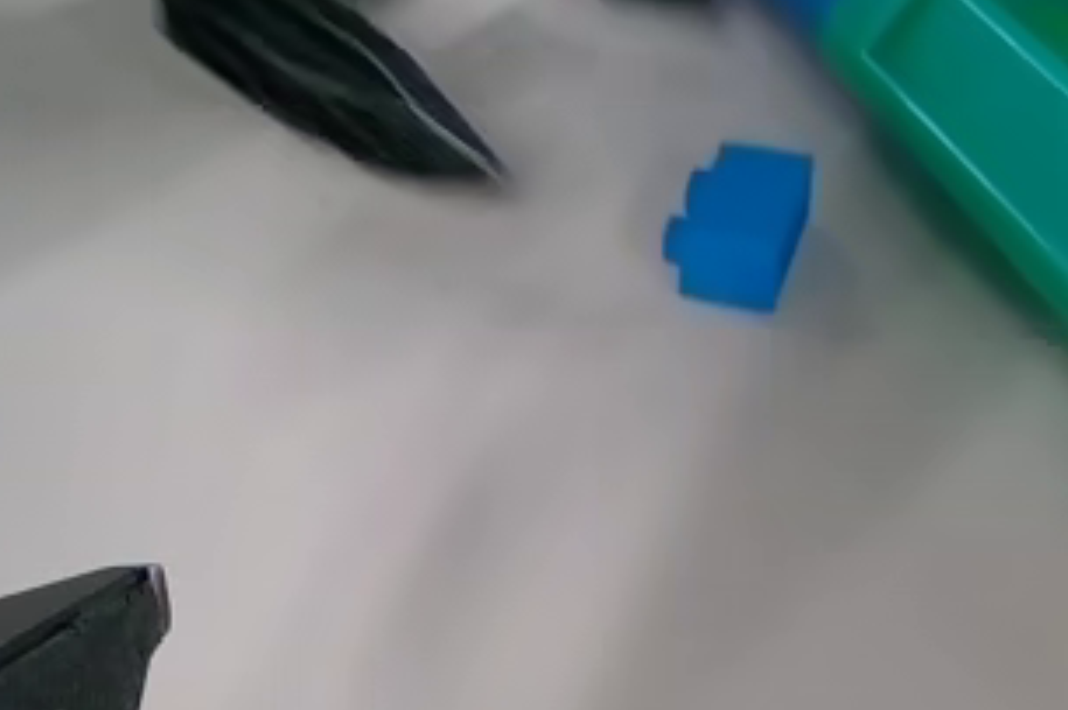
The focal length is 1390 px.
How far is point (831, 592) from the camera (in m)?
0.221
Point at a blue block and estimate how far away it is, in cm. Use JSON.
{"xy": [733, 243], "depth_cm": 25.3}
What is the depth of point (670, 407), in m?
0.250
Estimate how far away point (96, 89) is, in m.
0.324
